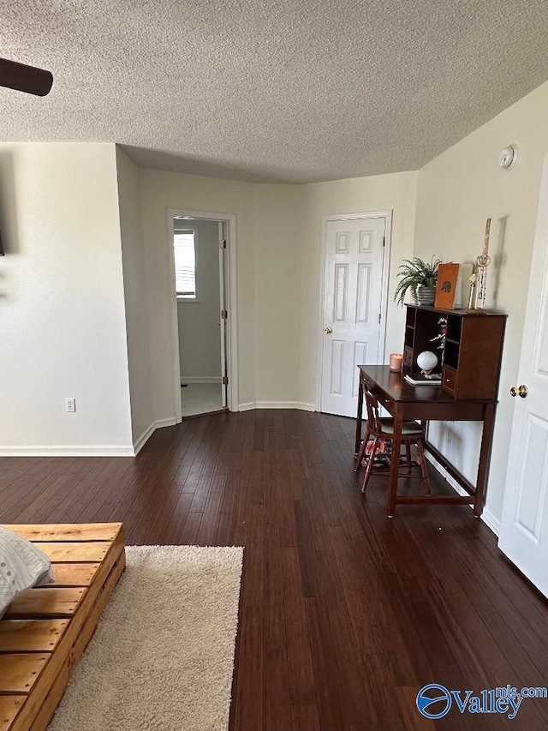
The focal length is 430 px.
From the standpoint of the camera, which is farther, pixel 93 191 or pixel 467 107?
pixel 93 191

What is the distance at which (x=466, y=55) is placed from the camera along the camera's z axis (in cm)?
188

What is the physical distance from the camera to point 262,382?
493 centimetres

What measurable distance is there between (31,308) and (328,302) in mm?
2761

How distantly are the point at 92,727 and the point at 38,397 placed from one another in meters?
2.71

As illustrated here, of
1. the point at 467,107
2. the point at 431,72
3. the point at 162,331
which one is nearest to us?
the point at 431,72

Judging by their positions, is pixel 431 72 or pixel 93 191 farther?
pixel 93 191

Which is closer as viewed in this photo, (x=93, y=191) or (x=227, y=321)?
(x=93, y=191)

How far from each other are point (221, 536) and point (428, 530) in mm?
1217

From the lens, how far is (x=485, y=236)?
2.61 metres

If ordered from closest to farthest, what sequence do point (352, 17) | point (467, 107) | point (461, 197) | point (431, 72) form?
point (352, 17)
point (431, 72)
point (467, 107)
point (461, 197)

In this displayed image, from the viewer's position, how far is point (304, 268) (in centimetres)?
469

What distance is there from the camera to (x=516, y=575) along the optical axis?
218 centimetres

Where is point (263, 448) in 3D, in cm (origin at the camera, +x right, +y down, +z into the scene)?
(-9, 72, 376)

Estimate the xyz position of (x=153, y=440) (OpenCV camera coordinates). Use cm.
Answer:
(-111, 70, 399)

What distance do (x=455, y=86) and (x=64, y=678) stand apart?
3077mm

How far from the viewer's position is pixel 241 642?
1.75 metres

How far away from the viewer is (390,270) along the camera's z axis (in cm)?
420

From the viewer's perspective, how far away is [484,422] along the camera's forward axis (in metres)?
2.60

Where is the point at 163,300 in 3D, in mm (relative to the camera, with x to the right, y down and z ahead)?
(-1081, -634, 4207)

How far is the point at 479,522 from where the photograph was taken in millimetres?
2650

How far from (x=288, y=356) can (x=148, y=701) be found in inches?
145

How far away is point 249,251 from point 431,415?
2779 mm
